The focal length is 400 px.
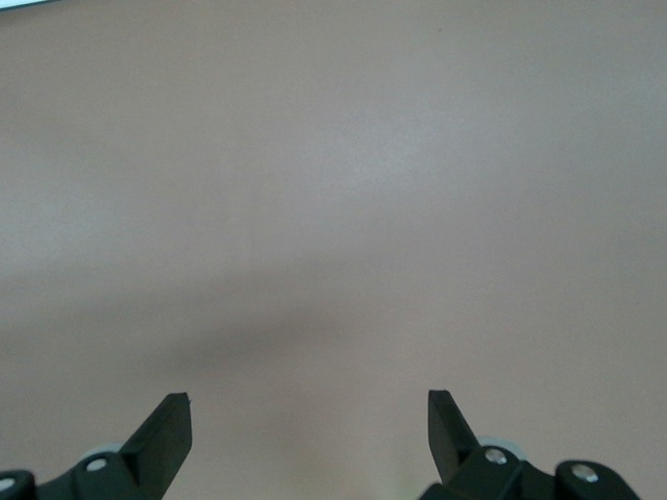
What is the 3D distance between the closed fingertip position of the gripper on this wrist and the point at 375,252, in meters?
0.488

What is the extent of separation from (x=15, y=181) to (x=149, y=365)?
14.20 inches

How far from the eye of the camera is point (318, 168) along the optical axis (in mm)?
628

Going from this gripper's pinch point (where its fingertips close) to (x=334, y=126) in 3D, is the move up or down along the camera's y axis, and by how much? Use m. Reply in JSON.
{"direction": "up", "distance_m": 0.252}

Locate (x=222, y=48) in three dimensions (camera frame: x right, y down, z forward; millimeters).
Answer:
(-172, -307, 605)

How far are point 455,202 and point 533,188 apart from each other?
0.122 metres

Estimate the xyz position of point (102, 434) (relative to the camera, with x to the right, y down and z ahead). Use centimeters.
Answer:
(-40.2, 31.6, 68.7)

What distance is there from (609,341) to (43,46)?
100.4 cm

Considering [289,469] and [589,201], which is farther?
[289,469]

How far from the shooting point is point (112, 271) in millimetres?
649

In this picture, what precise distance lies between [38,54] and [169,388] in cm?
56.0

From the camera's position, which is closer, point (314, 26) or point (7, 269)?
point (314, 26)

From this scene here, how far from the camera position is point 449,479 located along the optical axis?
0.088 m

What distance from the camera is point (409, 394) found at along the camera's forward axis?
0.669m

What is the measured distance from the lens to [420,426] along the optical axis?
67.4cm

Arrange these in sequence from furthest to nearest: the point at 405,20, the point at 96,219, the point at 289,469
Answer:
the point at 289,469 → the point at 96,219 → the point at 405,20

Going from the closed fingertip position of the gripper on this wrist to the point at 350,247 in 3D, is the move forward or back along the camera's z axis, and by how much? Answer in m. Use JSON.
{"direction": "forward", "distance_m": 0.478}

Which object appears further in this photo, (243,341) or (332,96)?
(243,341)

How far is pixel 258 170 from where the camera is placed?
62.8 cm

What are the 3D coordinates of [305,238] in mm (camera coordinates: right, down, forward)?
(-48, -22, 641)

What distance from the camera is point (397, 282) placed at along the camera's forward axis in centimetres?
64.8

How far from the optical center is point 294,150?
0.624 metres

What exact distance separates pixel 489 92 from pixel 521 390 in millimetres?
482

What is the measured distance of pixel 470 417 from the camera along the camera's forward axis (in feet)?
2.204

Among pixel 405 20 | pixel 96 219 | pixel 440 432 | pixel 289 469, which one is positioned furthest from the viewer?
pixel 289 469

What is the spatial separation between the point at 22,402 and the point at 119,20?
64.5 cm

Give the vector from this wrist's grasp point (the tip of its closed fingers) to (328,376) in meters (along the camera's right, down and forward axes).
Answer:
(-0.001, 0.147, 0.504)
